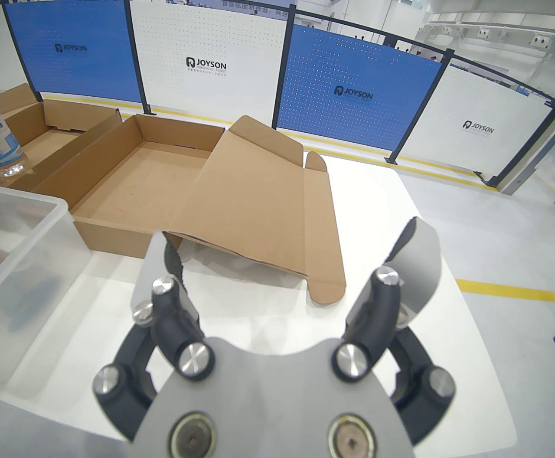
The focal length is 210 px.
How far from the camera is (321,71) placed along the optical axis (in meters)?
1.95

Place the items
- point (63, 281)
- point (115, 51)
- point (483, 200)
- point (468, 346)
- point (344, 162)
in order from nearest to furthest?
point (63, 281)
point (468, 346)
point (344, 162)
point (115, 51)
point (483, 200)

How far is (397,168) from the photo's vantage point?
90.49 inches

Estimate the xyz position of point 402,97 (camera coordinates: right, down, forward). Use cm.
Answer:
(125.7, -123.8, 200.5)

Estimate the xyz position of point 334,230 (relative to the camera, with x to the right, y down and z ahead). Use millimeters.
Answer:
(108, 19, 389)

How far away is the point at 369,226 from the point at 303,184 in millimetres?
165

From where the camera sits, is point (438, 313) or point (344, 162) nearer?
point (438, 313)

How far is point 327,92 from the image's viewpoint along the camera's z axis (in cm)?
206.9

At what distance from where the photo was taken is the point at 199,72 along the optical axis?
2048mm

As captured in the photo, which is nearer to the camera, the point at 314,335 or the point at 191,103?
the point at 314,335

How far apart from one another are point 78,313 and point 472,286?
76.59 inches

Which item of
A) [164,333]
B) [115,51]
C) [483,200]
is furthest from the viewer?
[483,200]

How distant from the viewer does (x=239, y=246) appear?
0.932 ft

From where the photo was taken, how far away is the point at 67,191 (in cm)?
32.1

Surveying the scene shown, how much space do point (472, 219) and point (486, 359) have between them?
2236 millimetres

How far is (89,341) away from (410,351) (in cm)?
31.1

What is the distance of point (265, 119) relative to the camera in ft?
7.72

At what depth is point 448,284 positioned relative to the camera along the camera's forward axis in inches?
13.70

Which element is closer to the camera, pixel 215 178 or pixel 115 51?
pixel 215 178

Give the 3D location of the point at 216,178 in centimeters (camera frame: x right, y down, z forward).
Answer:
(-10.1, -7.1, 35.0)

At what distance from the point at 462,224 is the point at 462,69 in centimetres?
144.2

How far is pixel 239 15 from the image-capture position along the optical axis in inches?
66.90

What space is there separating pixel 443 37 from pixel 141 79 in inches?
133.47
